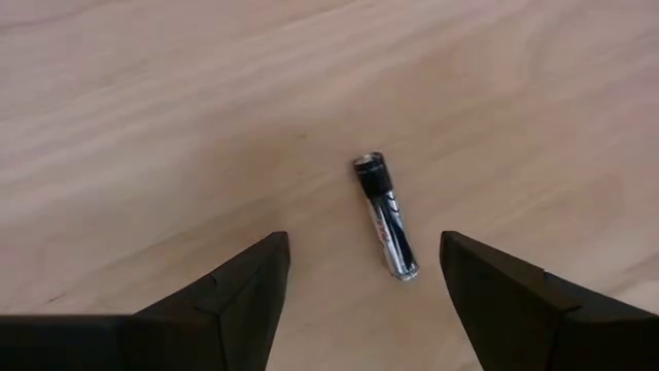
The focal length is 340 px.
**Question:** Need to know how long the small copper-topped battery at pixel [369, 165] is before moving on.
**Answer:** Approximately 44 mm

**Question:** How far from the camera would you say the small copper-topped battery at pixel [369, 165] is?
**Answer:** Approximately 103 mm

